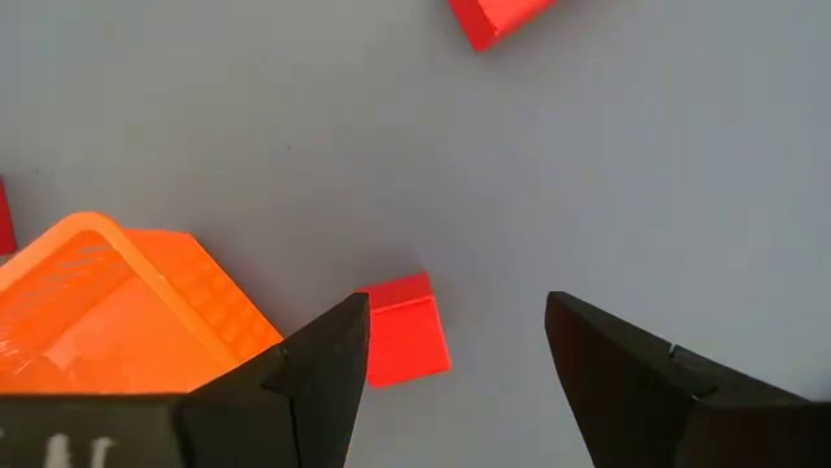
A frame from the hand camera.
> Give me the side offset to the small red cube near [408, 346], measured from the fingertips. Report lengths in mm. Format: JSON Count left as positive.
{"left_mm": 13}
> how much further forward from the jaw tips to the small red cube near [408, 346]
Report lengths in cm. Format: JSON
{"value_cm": 2.6}
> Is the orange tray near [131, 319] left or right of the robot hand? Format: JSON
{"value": "left"}
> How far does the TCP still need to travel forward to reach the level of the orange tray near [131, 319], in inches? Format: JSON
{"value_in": 1.9}
